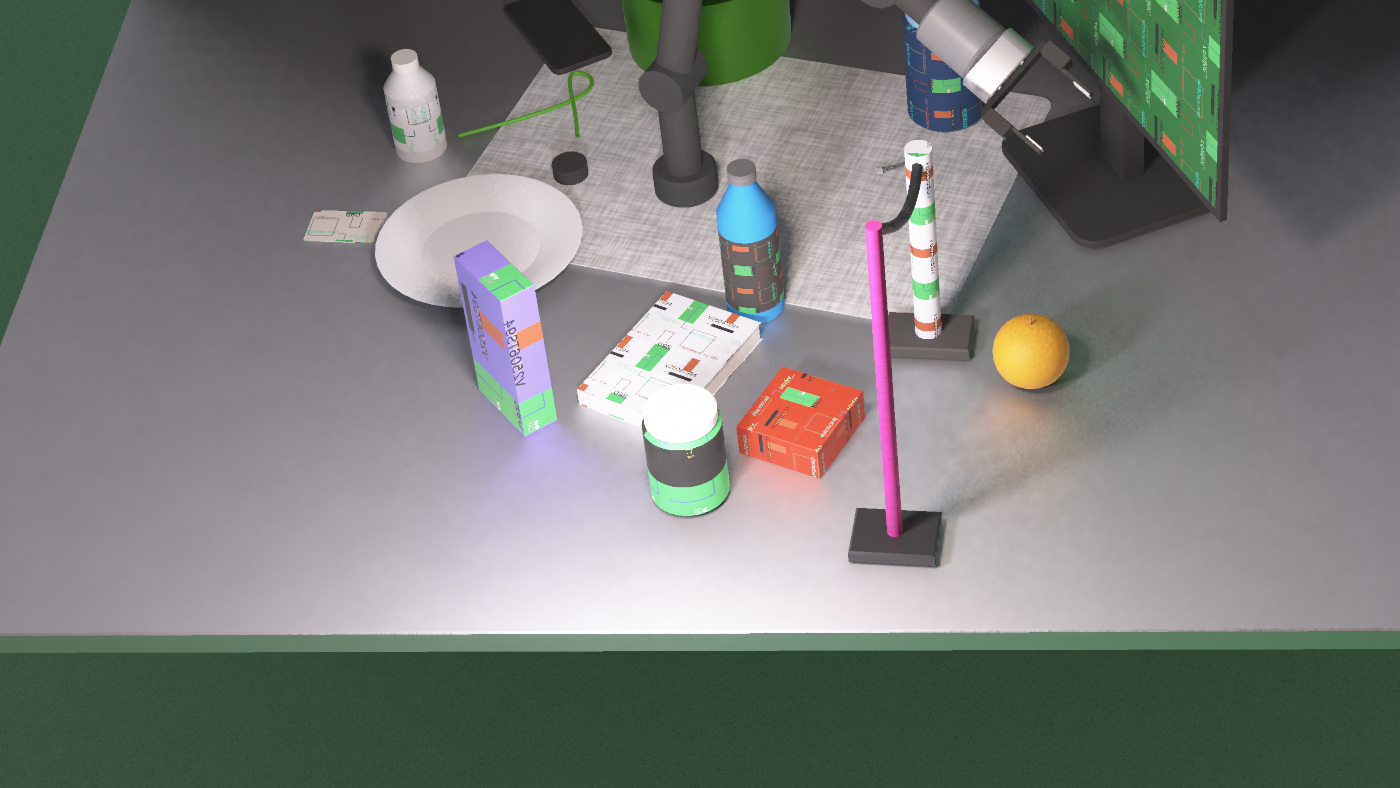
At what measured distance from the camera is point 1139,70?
3127mm

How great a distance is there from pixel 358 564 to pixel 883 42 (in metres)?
0.983

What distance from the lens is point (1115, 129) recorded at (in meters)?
3.268

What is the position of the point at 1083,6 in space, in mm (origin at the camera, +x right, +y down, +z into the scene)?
(410, -414, 3216)

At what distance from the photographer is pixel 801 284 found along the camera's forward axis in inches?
127.18

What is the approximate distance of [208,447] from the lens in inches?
123.16

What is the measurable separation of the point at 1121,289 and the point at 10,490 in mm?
1179

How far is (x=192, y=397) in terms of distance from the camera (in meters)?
3.189

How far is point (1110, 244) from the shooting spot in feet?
10.591

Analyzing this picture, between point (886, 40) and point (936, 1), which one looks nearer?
point (936, 1)

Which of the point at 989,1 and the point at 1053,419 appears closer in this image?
the point at 1053,419

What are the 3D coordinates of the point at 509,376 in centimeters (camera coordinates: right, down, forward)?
(-19.3, -1.8, 304.8)

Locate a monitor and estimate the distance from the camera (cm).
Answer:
(1141, 94), 314.2 cm

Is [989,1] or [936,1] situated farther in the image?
[989,1]

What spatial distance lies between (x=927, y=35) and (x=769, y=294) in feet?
1.055

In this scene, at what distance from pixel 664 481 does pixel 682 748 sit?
900 millimetres

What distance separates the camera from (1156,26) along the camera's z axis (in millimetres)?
3049

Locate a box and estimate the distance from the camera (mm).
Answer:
(506,337), 3002 mm

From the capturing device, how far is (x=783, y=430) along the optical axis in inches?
118.47
